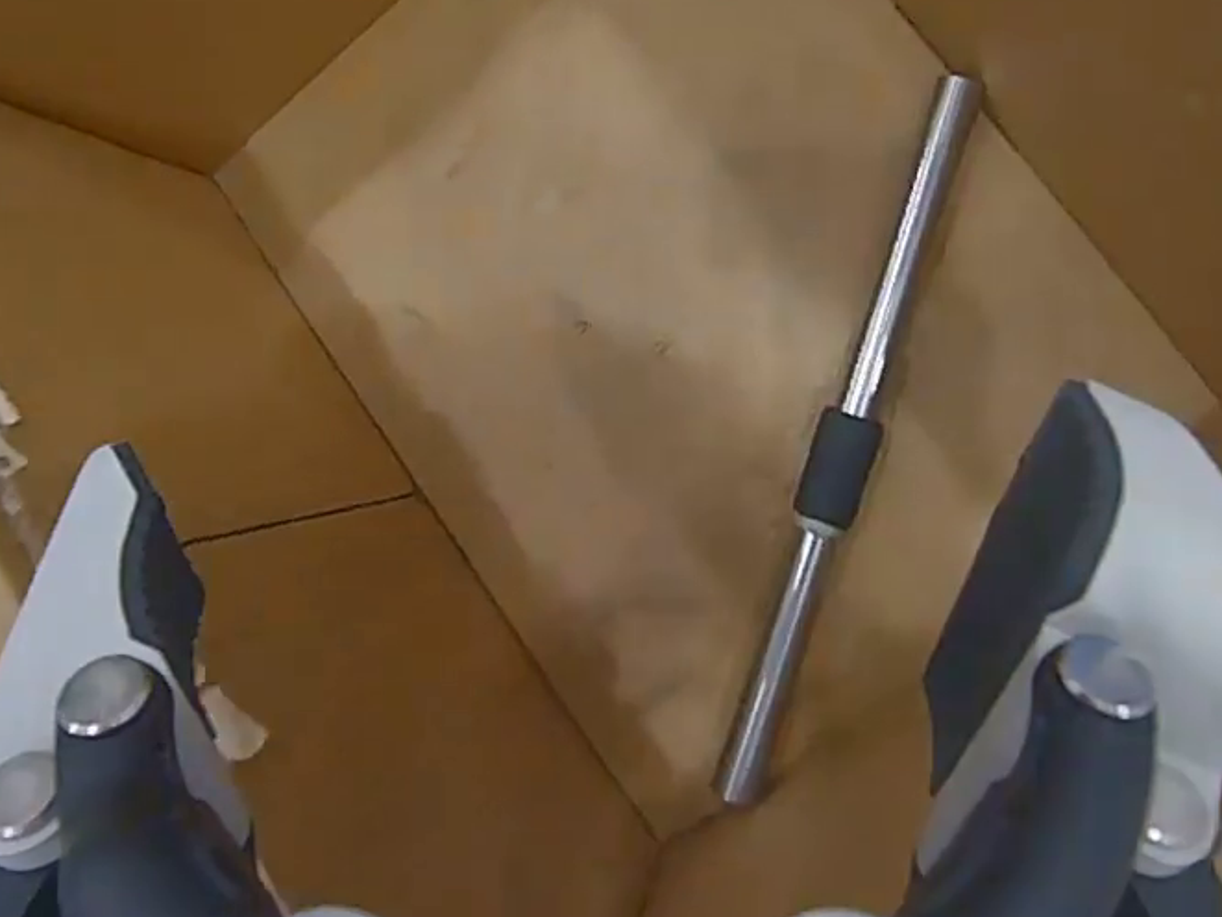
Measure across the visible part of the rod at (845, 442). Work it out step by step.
Actual size ≈ 22.5 cm
Endpoints: (723, 801), (970, 79)
Size in the image = √((970 - 723)² + (801 - 79)²) = 763 px
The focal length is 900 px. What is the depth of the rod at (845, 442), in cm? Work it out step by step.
Distance = focal length × actual size / size in the image = 900 × 22.5 / 763 = 26.5 cm
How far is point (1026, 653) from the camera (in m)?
0.08
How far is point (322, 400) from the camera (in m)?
0.29
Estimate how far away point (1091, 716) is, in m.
0.07
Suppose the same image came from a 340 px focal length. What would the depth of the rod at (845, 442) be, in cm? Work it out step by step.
Distance = focal length × actual size / size in the image = 340 × 22.5 / 763 = 10.0 cm
